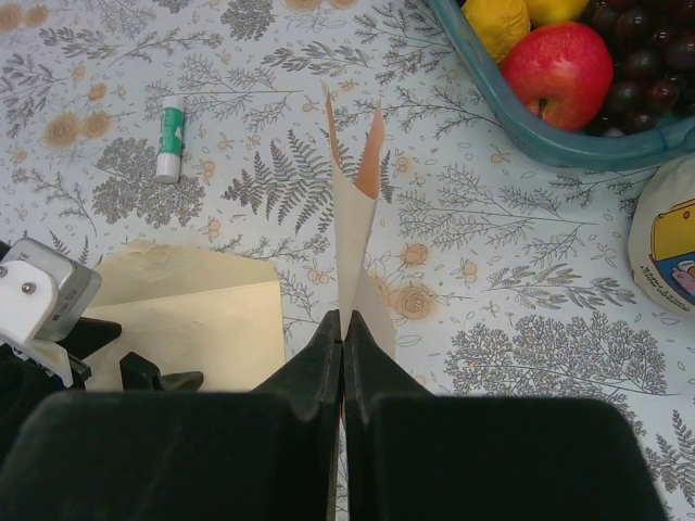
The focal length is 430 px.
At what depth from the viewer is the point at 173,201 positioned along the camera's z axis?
40.2cm

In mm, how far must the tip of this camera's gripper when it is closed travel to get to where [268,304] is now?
225

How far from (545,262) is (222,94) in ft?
1.098

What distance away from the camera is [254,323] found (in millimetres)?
363

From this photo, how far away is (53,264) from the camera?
0.700 ft

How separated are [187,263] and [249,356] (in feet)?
0.319

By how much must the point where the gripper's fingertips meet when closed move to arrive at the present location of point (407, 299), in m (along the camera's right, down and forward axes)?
(0.050, 0.008, 0.196)

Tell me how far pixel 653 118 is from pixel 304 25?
1.031 feet

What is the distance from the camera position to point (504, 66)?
0.313 metres

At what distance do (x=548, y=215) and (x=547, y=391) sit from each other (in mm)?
136

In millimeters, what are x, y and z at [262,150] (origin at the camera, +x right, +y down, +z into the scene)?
(-80, -107, 397)

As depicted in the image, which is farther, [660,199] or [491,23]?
[491,23]

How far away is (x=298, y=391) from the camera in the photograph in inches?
3.19

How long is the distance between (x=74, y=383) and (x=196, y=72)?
1.055 ft

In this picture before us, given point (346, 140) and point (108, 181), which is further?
point (108, 181)

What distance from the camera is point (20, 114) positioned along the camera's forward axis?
0.457 m

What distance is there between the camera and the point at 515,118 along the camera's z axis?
0.895 ft

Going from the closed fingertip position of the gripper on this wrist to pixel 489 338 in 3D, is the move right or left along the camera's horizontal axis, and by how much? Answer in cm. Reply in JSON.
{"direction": "right", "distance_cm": 11.0}

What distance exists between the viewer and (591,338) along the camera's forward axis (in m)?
0.316

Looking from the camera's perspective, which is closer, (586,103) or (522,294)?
(586,103)

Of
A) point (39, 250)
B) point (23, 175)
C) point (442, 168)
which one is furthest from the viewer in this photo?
point (23, 175)

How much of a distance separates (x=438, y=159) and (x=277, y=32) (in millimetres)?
212

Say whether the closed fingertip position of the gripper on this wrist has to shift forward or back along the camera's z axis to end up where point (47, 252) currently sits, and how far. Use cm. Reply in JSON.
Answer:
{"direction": "forward", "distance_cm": 6.6}

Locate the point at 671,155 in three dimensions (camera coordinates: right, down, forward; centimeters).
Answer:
(20.3, -6.9, 26.5)

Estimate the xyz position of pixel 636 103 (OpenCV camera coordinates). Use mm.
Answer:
(196, -110, 287)

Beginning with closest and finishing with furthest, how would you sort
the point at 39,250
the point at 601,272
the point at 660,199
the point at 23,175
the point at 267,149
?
the point at 39,250, the point at 660,199, the point at 601,272, the point at 267,149, the point at 23,175

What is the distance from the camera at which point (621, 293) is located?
319 mm
